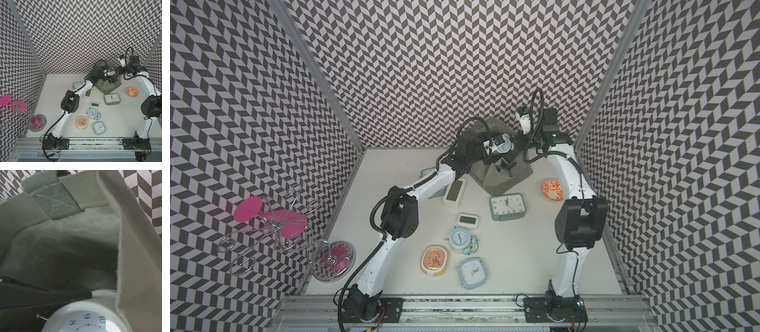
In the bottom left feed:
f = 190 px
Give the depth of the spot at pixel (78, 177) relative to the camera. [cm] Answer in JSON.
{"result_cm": 14.8}
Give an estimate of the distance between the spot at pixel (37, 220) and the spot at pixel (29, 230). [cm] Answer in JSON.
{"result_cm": 1.4}
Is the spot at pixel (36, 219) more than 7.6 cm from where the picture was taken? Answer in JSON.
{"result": true}
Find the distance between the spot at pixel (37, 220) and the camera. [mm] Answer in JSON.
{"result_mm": 188}
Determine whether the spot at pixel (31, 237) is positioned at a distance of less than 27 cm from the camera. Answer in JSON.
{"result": true}
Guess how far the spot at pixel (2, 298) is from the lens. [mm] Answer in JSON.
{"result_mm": 137}
